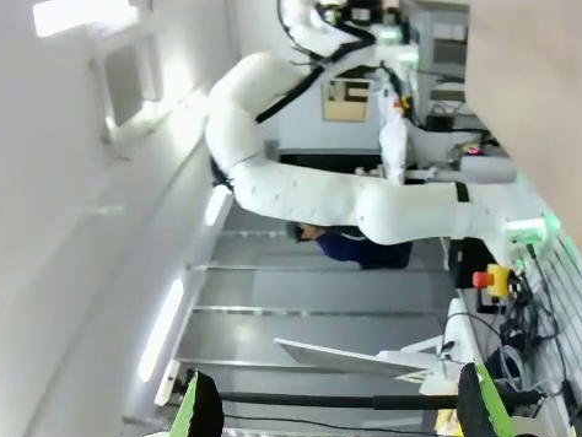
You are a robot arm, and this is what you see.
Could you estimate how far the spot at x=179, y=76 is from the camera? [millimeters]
3688 mm
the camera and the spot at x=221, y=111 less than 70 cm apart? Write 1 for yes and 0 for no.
0
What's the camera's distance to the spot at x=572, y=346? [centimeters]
66.2 cm
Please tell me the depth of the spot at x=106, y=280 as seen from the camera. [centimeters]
261.3 cm
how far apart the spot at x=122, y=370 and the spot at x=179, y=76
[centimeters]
242.4 cm
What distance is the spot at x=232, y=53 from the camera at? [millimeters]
5051 mm
